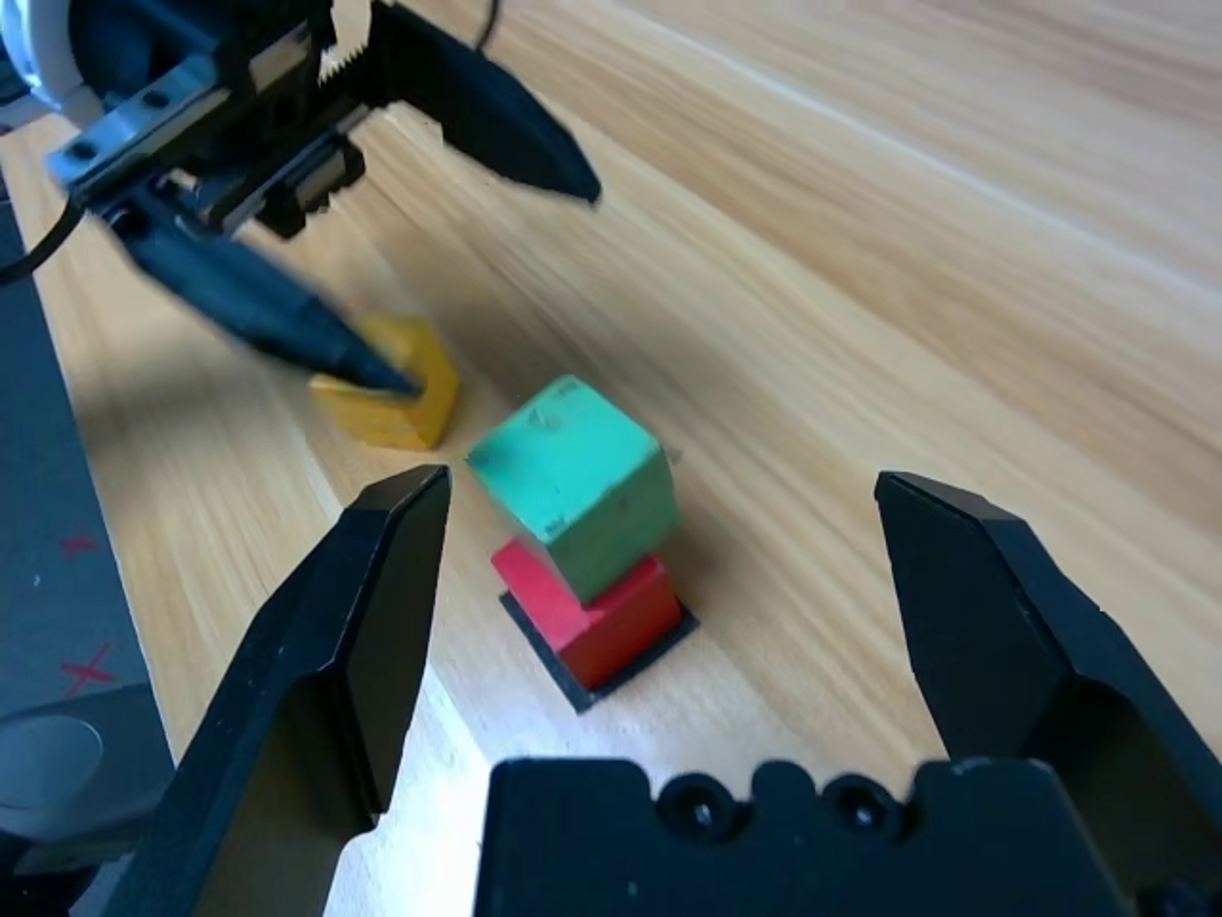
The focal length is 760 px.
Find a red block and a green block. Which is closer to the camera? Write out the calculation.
Red block: at (596, 639), depth ≈ 22.2 cm
Green block: at (569, 467), depth ≈ 20.1 cm
Compare the depths: 20.1 < 22.2
Closer: green block
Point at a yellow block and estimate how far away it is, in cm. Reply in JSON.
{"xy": [379, 419], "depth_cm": 30.0}
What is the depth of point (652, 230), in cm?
36.5
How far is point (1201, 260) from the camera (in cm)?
28.4
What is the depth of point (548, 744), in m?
0.236
